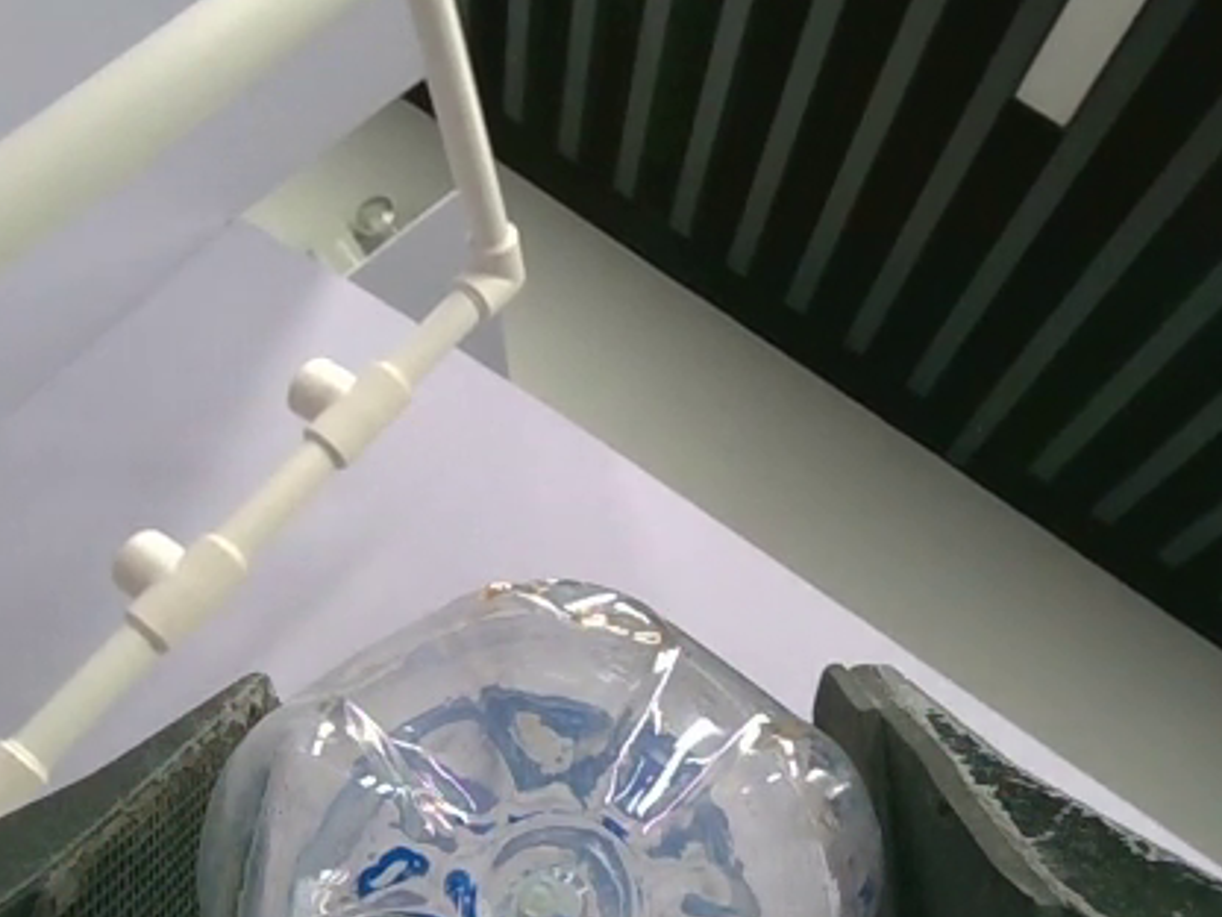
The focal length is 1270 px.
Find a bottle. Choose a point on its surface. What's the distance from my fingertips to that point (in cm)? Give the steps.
Where the fingertips would meet: at (574, 686), depth ≈ 14.8 cm
Bottle: at (541, 847), depth ≈ 9.9 cm
Forward = object depth − fingertip depth = 9.9 − 14.8 = -4.9 cm
Right of the fingertips ≈ 0.0 cm
Down from the fingertips ≈ 0.5 cm
Distance = √(forward² + right² + down²) = √((-4.9)² + 0.0² + 0.5²) = 4.9 cm
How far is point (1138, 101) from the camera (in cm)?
188.9
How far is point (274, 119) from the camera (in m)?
1.066
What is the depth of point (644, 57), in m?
2.435
